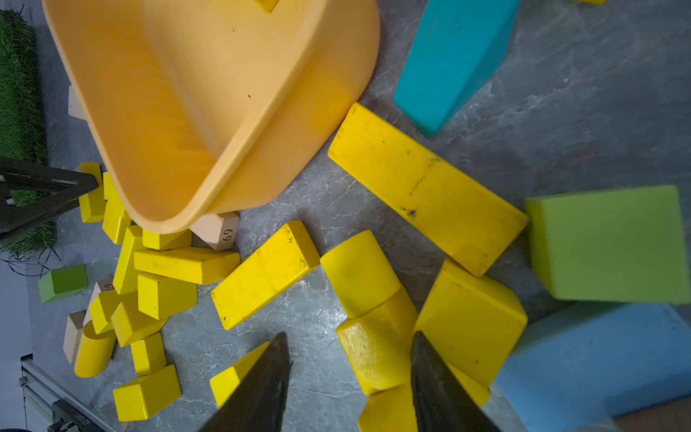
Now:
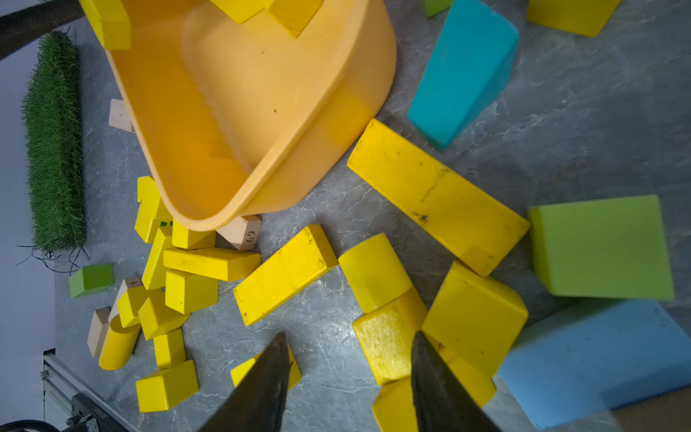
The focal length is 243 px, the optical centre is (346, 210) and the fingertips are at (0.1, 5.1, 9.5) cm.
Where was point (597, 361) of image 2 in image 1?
[600, 367]
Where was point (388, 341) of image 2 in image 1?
[375, 348]
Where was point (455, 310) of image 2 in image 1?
[447, 314]
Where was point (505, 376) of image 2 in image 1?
[502, 385]
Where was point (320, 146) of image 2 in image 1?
[295, 134]
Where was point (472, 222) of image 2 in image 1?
[465, 217]
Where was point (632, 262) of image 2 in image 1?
[645, 262]
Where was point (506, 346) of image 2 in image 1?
[502, 355]
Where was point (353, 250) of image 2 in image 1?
[336, 249]
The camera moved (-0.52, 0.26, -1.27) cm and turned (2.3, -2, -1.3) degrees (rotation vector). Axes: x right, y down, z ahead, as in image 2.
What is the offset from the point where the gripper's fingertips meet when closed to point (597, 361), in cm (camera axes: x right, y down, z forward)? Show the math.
Match in image 1: (600, 367)
Lens distortion: small
Corrected for the turn = (600, 367) rotated by (-2.3, 2, 1.3) degrees = (622, 394)
Parallax in y = 394 - 361 = 33 px
Pixels from centre = 394 - 210 = 184 px
Depth = (focal length * move down - pixels from centre * move ahead) / parallax = (243 * 0.26 - 184 * (-1.27)) / 33 = (63.18 - (-233.68)) / 33 = 296.86 / 33 = 9.0 cm
Right of the camera ≈ 9.3 cm
Down from the camera ≈ 5.3 cm
Offset = (right, down, depth) - fingertips = (9.3, 5.3, 9.0) - (0.1, 5.1, 9.5) = (9.2, 0.2, -0.5) cm
Between the fingers? no
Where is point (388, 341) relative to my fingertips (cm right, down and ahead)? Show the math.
Match in image 1: (375, 348)
Lens distortion: small
Corrected for the turn = (375, 348) rotated by (-2.3, 2, 1.3) degrees = (381, 363)
Parallax in y = 363 - 341 = 22 px
Pixels from centre = 363 - 210 = 153 px
Depth = (focal length * move down - pixels from centre * move ahead) / parallax = (243 * 0.26 - 153 * (-1.27)) / 22 = (63.18 - (-194.31)) / 22 = 257.49 / 22 = 11.7 cm
Right of the camera ≈ 2.0 cm
Down from the camera ≈ 5.9 cm
Offset = (right, down, depth) - fingertips = (2.0, 5.9, 11.7) - (0.1, 5.1, 9.5) = (1.9, 0.8, 2.2) cm
Between the fingers? no
